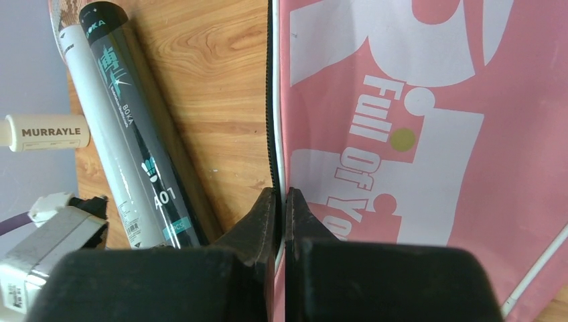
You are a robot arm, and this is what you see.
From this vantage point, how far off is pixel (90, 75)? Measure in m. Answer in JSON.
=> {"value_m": 0.434}
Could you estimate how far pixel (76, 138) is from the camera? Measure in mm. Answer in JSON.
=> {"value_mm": 588}
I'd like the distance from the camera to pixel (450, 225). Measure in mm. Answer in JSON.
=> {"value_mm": 195}
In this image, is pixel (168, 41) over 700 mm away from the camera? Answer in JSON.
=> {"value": false}
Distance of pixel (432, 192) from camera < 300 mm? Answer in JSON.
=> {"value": true}
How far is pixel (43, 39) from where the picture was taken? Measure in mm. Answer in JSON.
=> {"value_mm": 651}
